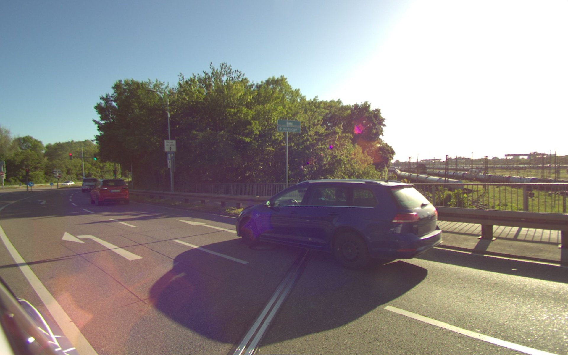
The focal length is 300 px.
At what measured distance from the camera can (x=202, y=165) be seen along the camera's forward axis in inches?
992

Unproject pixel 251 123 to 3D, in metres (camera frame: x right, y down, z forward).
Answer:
(-2.06, -3.78, 21.78)

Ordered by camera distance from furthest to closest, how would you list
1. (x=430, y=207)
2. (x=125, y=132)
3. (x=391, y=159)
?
(x=391, y=159) → (x=125, y=132) → (x=430, y=207)

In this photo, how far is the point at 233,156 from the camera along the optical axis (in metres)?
19.7

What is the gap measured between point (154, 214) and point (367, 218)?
11.8 metres

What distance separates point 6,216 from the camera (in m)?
13.7

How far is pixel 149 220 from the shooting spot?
11391mm

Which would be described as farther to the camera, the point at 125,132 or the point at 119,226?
the point at 125,132

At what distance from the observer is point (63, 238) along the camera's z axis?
26.2 ft

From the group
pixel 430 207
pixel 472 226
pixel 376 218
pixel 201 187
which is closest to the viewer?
pixel 472 226

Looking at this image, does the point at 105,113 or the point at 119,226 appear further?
the point at 105,113

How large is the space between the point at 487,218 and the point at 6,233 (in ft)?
39.5

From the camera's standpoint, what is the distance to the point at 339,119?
56717 millimetres

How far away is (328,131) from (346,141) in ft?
17.0

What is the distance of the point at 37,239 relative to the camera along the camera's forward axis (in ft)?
25.8

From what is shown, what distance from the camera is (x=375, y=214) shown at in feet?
14.7

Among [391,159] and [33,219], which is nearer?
[33,219]

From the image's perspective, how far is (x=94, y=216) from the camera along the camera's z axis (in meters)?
13.0

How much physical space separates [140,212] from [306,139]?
12.7 metres

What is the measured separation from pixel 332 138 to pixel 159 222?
41.1 ft

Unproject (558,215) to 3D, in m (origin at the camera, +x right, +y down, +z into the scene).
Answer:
(5.14, 0.70, 5.43)

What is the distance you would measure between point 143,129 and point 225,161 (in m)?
11.0

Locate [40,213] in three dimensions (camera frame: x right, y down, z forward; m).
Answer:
(-12.01, 1.82, 14.81)
